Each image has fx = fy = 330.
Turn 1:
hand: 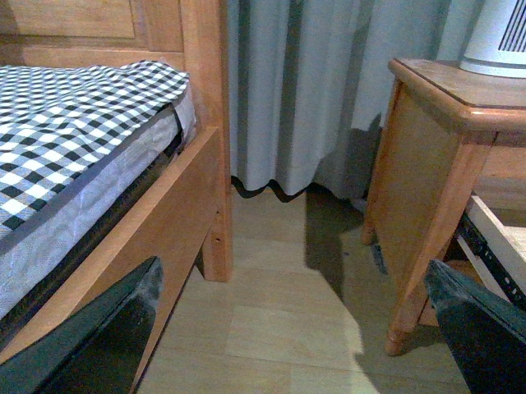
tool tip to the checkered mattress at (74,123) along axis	0.21 metres
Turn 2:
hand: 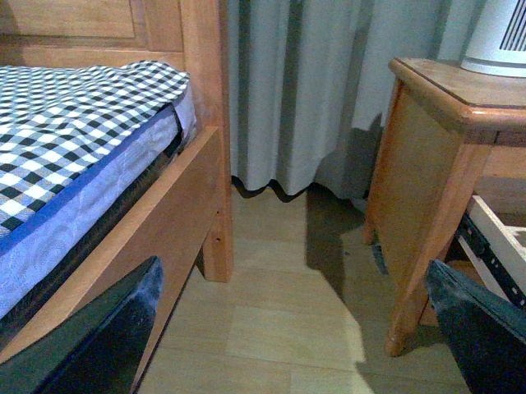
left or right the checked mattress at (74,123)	left
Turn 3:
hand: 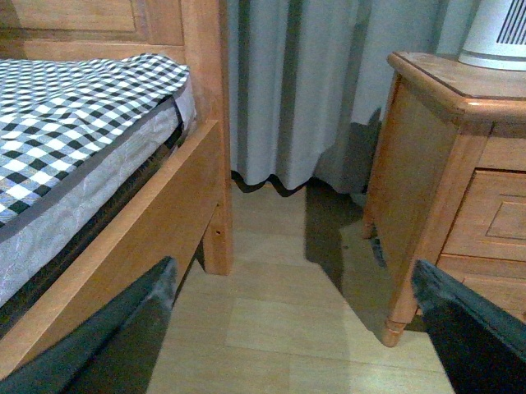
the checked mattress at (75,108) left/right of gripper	left
